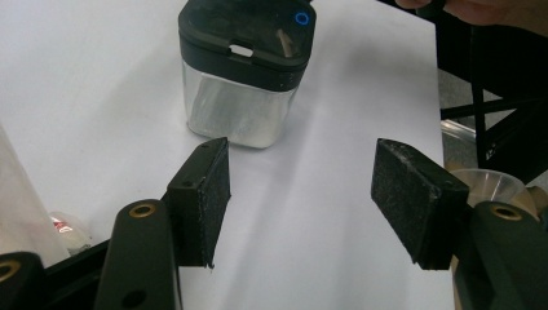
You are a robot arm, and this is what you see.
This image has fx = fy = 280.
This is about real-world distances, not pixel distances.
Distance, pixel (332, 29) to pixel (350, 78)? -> ~3.1 inches
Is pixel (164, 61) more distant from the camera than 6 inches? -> yes
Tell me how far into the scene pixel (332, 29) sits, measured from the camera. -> ~12.7 inches
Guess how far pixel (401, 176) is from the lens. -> ~3.5 inches
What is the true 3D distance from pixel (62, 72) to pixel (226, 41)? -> ~6.1 inches
